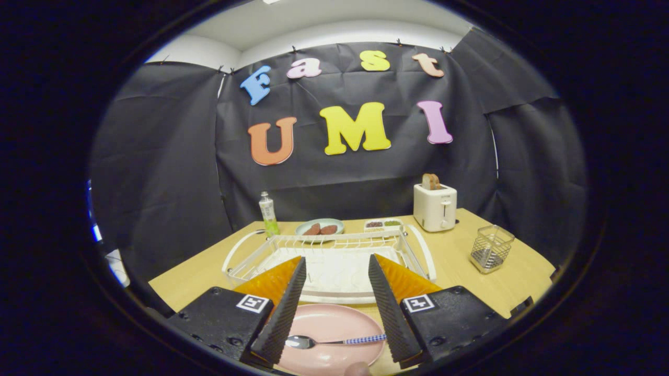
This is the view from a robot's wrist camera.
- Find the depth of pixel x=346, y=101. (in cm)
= 80.0
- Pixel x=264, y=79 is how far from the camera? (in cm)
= 78.1
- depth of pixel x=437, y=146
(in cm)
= 79.8
